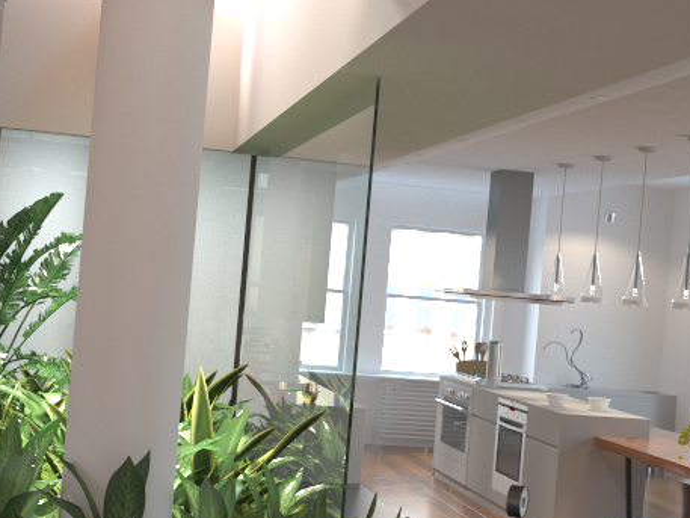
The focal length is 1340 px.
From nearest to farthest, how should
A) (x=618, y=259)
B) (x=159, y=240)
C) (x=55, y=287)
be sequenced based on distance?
(x=159, y=240) < (x=55, y=287) < (x=618, y=259)

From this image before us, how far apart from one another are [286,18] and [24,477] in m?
2.94

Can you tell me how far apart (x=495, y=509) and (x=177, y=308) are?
19.3ft

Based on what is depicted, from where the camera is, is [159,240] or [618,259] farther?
[618,259]

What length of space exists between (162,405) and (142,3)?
116 cm

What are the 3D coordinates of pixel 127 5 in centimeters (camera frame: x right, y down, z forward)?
(-62, -73, 390)

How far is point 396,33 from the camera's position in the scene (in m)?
3.99

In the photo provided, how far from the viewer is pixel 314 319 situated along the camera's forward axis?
5.66m

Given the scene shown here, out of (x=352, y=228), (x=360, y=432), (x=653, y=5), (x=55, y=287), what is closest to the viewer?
(x=653, y=5)

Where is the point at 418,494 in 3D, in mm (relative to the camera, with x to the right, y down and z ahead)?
(554, 1763, 9971)

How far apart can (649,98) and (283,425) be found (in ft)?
7.68

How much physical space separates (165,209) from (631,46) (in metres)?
1.43

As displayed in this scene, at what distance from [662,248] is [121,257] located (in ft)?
32.3

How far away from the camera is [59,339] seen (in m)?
8.10

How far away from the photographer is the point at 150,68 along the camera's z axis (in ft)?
12.7

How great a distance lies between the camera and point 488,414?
9.71 metres

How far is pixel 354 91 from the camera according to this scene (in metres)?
5.22

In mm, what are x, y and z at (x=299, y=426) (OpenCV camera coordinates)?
(-167, 624, 4981)

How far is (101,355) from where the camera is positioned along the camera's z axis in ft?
12.7

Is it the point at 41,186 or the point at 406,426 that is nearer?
the point at 41,186

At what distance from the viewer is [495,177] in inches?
418

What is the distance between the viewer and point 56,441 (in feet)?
19.2

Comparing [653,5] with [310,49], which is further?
[310,49]
